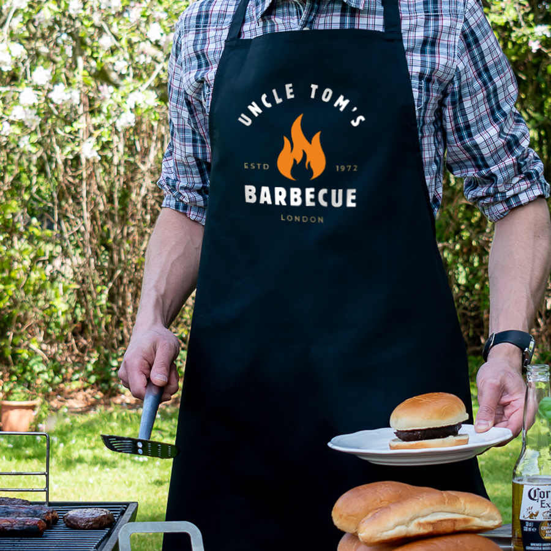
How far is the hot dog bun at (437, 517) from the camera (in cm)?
190.0
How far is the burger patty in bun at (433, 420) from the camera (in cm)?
212.2
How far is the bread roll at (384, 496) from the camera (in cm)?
195.5
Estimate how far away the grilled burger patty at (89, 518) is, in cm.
244.3
